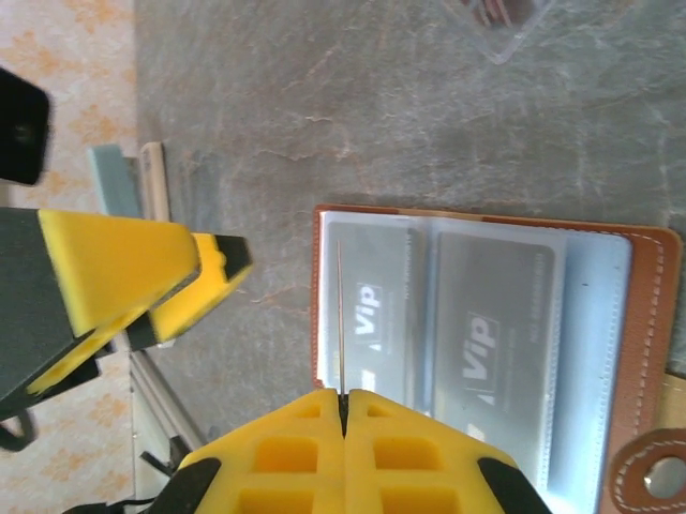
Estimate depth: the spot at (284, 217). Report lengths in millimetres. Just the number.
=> 266
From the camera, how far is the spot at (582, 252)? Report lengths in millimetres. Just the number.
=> 124
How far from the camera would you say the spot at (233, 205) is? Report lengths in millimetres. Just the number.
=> 320
